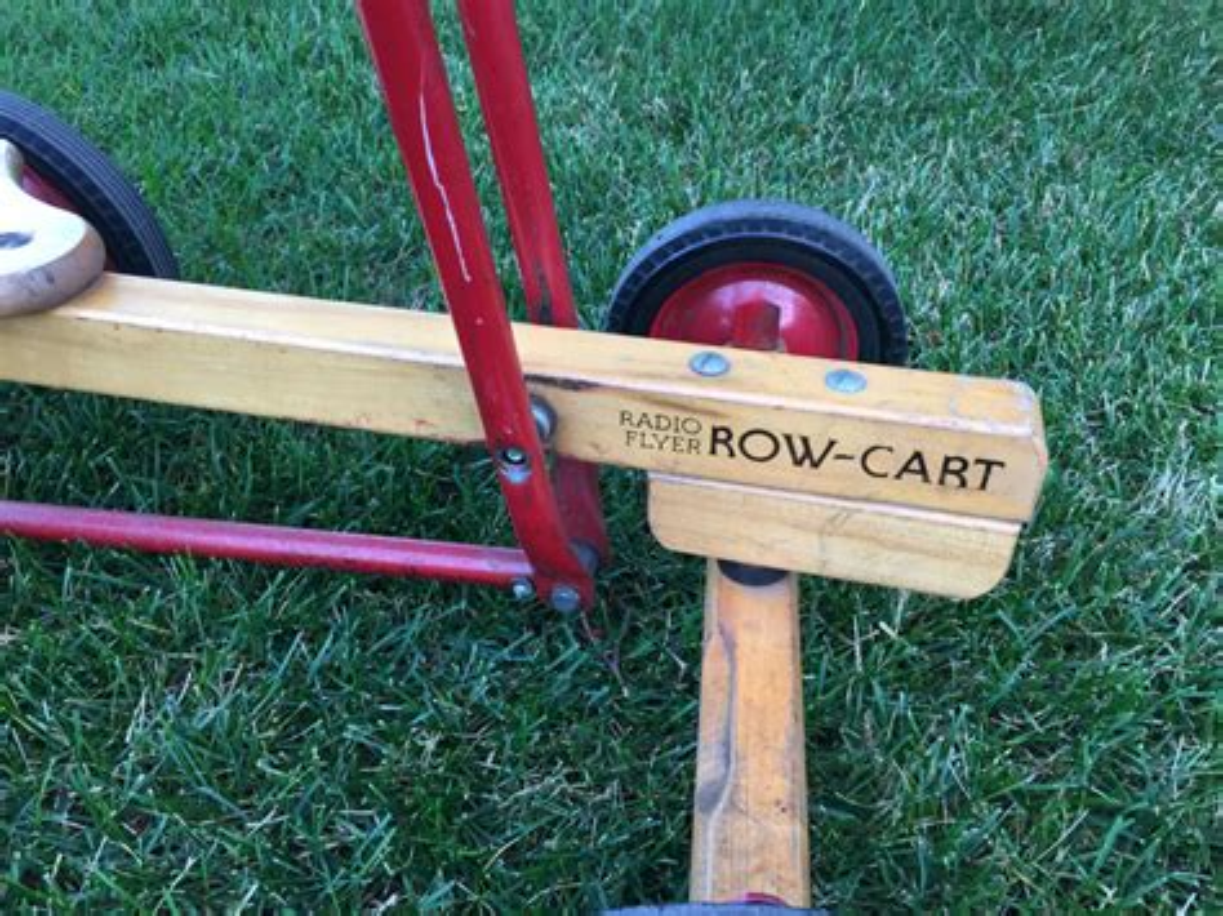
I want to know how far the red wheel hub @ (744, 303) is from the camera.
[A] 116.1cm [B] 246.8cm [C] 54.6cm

[A]

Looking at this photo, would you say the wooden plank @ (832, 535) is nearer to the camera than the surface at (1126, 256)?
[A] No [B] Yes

[B]

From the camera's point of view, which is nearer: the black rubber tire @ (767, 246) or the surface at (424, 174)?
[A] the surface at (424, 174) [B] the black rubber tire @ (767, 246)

[A]

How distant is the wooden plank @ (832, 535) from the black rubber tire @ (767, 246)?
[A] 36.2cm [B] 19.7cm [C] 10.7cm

[B]

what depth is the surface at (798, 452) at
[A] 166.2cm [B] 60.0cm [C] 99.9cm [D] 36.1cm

[C]

